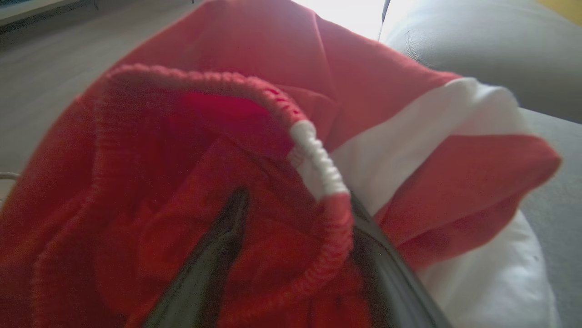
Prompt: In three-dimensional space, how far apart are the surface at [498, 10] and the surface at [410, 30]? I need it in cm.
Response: about 25.5 cm

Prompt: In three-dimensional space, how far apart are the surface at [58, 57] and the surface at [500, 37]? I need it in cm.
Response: about 178.5 cm

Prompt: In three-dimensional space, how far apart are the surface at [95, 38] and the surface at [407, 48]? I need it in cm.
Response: about 168.3 cm

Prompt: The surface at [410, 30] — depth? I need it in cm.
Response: about 43.8 cm

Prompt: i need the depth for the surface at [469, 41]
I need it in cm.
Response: about 37.3 cm

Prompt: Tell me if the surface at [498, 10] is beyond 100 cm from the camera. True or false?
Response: false

